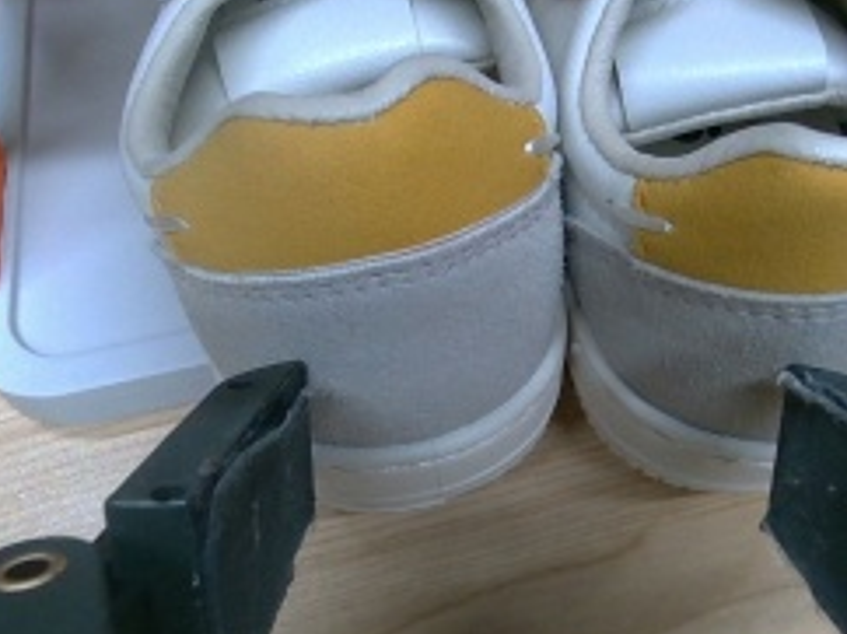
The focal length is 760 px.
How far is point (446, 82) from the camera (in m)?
0.072
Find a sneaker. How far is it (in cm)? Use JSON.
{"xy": [785, 169], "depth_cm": 8.8}
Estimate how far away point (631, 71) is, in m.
0.116
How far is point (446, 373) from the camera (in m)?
0.094
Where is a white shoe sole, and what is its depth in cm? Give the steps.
Position in the image: (701, 460)
Opposite edges: (573, 368), (752, 490)
Span in the image = sqrt((752 - 573)^2 + (490 - 368)^2) = 217 px
Actual span ≈ 3.2 cm
Depth = focal length * actual span / span in the image = 760 * 3.2 / 217 = 11.2 cm
